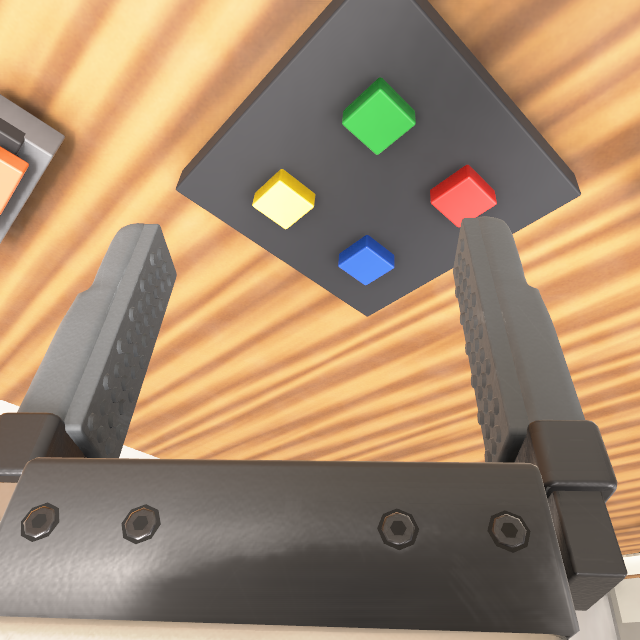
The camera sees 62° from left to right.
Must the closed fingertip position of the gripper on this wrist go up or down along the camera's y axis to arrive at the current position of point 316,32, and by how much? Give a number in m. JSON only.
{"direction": "up", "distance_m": 0.170}

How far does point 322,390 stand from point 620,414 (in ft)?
1.432

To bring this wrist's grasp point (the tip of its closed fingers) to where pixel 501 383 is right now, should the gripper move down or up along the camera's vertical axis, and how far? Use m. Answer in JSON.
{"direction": "down", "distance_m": 0.028}

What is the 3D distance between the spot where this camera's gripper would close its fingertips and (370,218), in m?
0.352

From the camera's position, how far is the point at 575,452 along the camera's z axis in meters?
0.079

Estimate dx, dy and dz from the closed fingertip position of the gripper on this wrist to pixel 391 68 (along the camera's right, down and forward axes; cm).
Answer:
(5.1, -15.3, 23.5)

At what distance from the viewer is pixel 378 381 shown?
763mm

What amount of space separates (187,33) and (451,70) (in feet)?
0.641

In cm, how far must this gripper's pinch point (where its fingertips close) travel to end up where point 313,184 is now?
33.1

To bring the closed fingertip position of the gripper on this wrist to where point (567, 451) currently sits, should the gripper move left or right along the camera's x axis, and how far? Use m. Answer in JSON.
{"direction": "right", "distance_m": 0.039}

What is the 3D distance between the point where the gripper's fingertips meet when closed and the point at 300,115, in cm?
30.0

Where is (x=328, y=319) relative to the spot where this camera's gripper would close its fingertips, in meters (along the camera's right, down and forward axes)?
(0.013, 0.017, 0.529)

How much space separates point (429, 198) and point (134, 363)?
37.8 centimetres

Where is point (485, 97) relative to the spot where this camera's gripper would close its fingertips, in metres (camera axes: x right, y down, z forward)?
(0.118, -0.138, 0.246)

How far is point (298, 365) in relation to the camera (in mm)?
746

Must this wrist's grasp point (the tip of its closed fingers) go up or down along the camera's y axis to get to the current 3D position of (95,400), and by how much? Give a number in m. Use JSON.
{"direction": "down", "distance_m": 0.032}

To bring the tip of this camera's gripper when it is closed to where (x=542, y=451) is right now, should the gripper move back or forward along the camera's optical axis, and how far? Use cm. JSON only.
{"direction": "back", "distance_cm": 5.0}

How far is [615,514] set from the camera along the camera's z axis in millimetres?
1101

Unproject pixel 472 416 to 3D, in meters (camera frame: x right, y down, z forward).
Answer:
(0.234, 0.148, 0.823)

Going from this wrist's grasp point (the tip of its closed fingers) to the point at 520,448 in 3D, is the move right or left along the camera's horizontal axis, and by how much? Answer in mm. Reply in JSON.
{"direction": "right", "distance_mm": 35}
